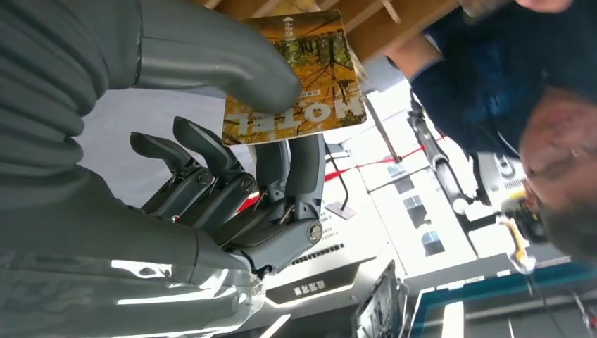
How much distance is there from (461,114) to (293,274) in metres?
4.857

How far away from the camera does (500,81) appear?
55.0 cm

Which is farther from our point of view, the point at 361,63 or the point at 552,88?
the point at 552,88

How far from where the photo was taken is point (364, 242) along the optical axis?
469.2cm

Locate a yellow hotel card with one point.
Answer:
[316,70]

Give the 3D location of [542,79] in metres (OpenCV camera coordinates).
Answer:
(0.412, -0.158, 0.505)

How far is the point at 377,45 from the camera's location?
0.640 ft

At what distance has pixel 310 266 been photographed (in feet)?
16.457

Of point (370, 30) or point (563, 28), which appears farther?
point (563, 28)

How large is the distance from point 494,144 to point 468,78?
0.441 ft

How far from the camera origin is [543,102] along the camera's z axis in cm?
49.8

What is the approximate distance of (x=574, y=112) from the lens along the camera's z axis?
17.80 inches

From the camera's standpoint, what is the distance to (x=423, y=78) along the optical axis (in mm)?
618

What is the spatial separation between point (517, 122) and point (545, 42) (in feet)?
0.438

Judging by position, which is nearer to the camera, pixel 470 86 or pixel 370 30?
pixel 370 30

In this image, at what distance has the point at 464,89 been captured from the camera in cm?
58.2

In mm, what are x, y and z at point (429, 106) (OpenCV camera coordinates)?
(272, -138, 626)

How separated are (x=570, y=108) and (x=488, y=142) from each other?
13.1cm
